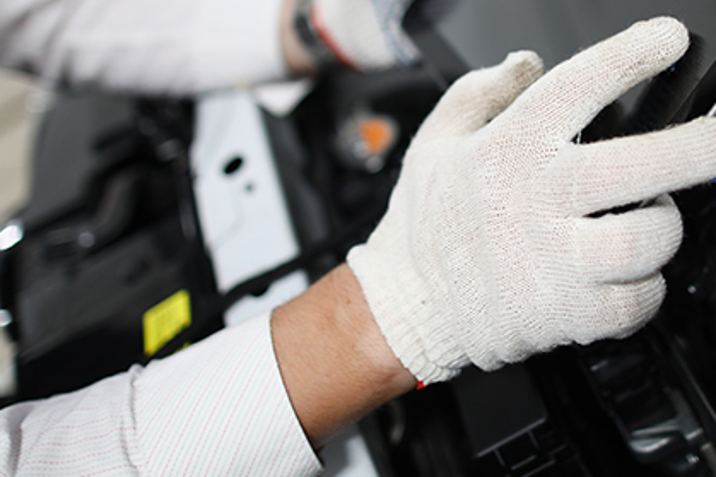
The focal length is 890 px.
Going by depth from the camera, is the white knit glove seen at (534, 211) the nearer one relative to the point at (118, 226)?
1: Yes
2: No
1: Yes

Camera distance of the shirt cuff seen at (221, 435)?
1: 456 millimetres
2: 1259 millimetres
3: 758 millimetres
1: 456 millimetres

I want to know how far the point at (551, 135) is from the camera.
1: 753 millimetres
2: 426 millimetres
2: 426 millimetres

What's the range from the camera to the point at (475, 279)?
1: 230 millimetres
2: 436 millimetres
2: 436 millimetres

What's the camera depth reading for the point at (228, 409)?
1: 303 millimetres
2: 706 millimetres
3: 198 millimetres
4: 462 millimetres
4: 462 millimetres

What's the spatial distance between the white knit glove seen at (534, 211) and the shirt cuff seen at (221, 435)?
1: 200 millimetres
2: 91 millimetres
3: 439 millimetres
1: 200 millimetres

